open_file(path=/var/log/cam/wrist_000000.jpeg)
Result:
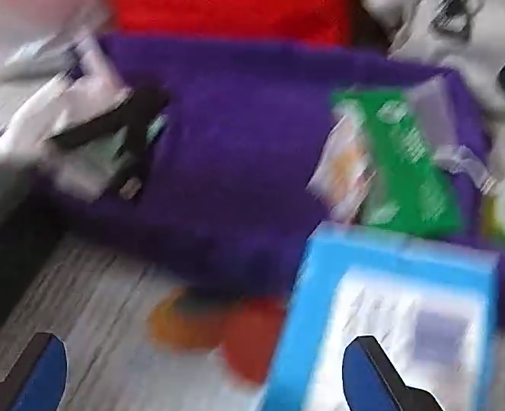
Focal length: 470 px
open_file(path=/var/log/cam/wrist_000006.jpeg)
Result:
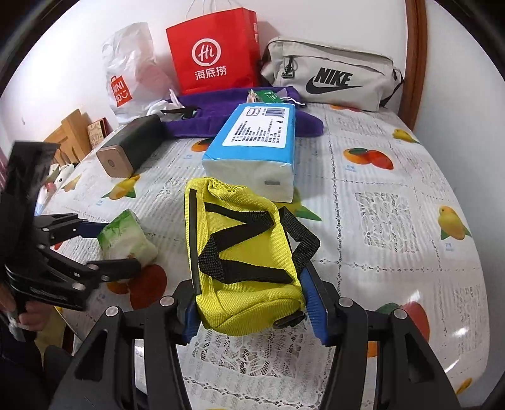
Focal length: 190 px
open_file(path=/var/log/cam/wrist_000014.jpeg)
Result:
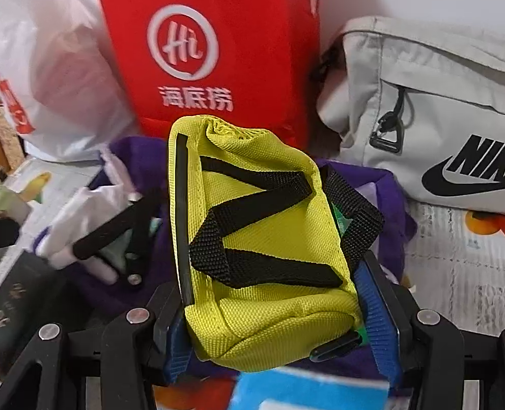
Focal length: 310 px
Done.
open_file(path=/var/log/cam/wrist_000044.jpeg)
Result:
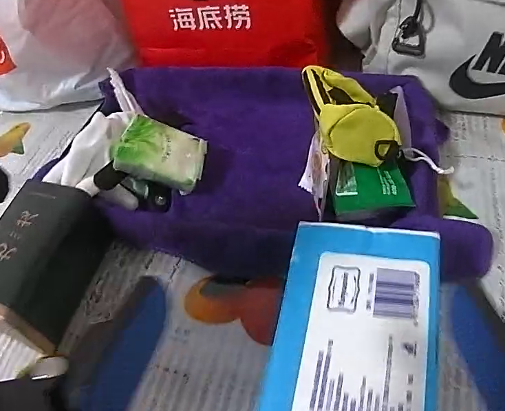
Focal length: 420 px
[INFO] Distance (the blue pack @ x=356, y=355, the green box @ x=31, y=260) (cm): 22.2
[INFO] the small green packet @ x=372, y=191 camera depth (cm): 28.5
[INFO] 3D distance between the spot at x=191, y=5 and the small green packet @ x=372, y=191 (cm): 28.0
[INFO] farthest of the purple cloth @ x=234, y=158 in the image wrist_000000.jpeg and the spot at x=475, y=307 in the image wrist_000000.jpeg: purple cloth @ x=234, y=158 in the image wrist_000000.jpeg
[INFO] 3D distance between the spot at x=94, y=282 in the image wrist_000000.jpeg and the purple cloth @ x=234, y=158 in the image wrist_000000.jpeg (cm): 13.1
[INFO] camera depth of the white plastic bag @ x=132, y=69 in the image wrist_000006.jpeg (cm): 33.8
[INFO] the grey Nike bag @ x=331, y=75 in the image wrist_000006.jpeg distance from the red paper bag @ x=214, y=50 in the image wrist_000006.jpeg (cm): 30.0
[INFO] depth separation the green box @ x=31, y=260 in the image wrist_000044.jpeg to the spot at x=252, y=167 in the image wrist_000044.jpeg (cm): 11.1
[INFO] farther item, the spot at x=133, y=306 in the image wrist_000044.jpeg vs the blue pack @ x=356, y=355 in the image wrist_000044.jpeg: blue pack @ x=356, y=355 in the image wrist_000044.jpeg
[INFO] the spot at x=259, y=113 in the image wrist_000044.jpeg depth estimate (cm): 43.0
